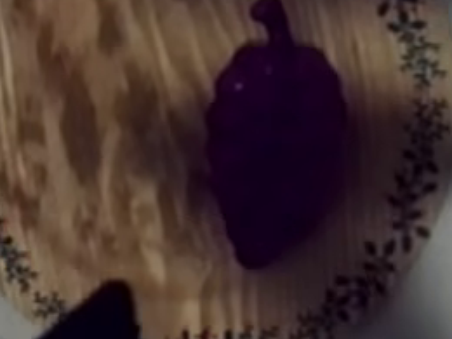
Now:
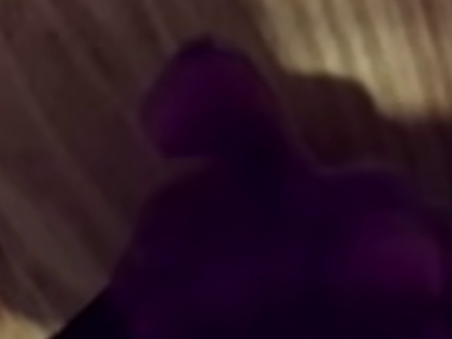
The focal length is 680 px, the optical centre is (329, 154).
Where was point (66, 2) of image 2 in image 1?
[215, 2]
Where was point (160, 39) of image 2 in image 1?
[246, 20]
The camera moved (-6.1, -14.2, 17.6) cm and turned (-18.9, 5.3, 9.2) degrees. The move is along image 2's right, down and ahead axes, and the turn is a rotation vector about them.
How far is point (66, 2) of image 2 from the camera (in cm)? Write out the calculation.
In image 1: (215, 2)
Lens distortion: too large to triangulate
Depth by eye ≈ 11.5 cm
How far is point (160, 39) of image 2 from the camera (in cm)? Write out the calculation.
In image 1: (246, 20)
Lens distortion: too large to triangulate
Depth by eye ≈ 11.7 cm
